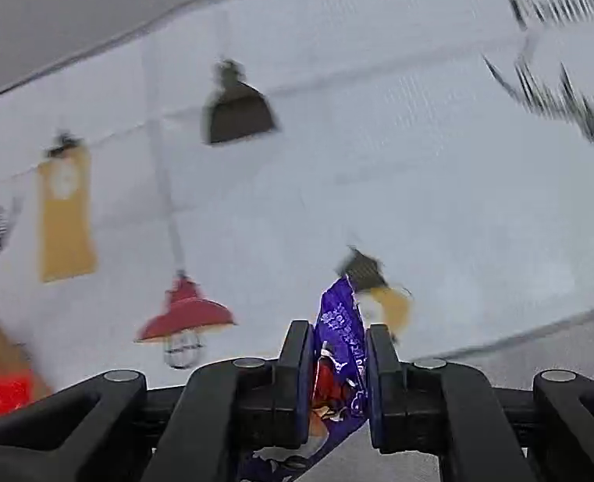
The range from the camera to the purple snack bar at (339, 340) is 14.0 centimetres.
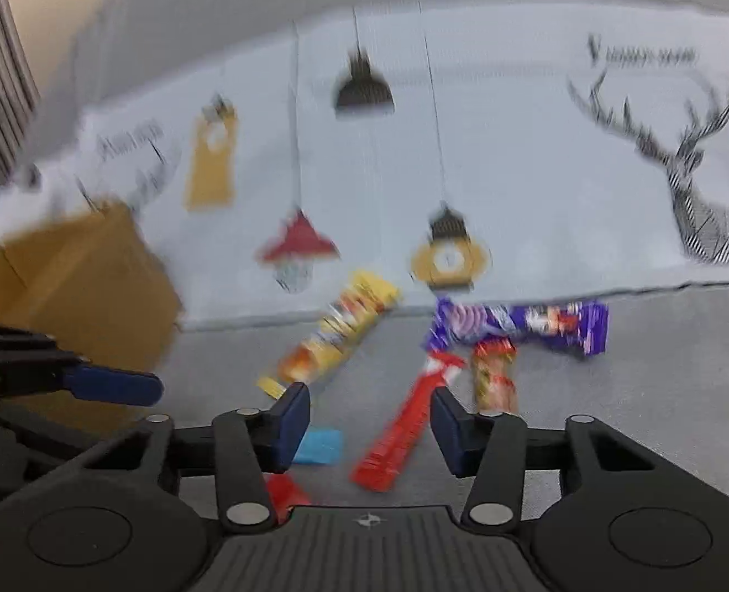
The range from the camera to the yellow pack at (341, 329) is 29.4 centimetres.
